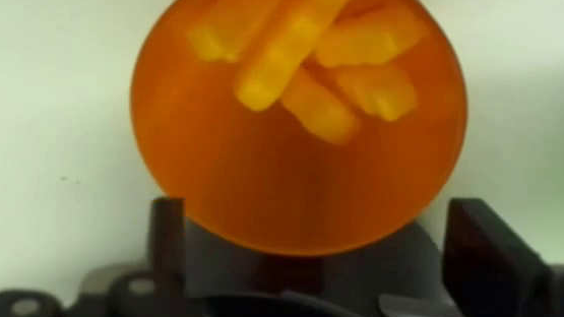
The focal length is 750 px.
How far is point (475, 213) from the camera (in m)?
0.151
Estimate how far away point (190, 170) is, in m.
0.204
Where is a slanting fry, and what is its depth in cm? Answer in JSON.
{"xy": [307, 12], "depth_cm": 20.3}
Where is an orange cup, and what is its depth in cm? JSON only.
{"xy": [298, 195], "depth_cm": 21.0}
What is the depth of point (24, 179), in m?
0.306
